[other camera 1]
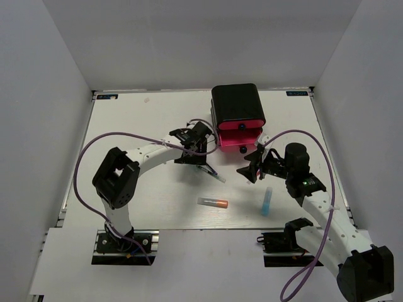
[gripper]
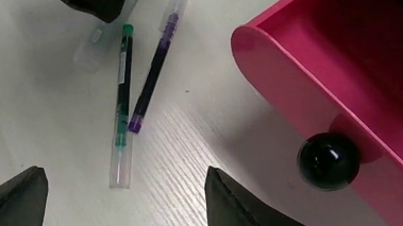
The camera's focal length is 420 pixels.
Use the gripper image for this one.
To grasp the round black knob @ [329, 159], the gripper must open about 29 mm.
